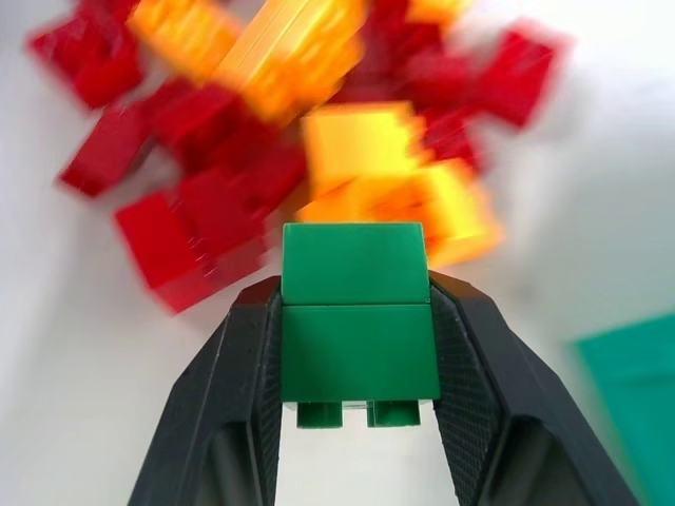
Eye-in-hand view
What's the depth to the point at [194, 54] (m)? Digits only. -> 0.183
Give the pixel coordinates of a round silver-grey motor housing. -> no round silver-grey motor housing visible
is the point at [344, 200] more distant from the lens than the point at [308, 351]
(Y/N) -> Y
